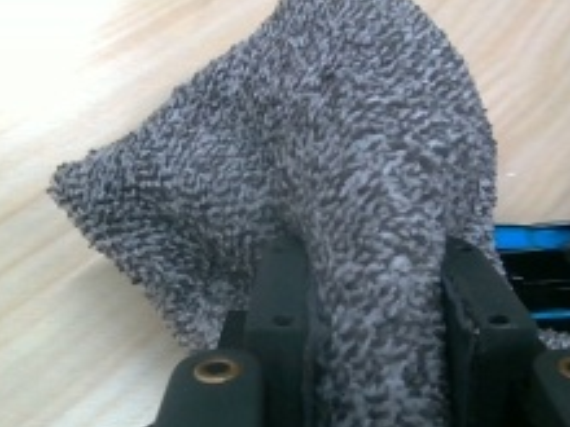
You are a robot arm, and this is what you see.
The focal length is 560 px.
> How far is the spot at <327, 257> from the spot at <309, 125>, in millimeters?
The actual distance between the spot at <327, 257> and the spot at <309, 125> is close to 25 millimeters.
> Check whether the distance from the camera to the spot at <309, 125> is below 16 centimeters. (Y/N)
Y
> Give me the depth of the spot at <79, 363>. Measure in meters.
The distance between the lens and the spot at <79, 363> is 0.139 meters.
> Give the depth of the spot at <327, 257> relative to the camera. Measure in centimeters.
The spot at <327, 257> appears at a camera distance of 8.6 centimeters.
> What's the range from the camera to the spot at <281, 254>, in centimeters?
The estimated depth of the spot at <281, 254> from the camera is 9.2 centimeters.
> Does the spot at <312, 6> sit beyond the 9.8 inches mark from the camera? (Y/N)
N
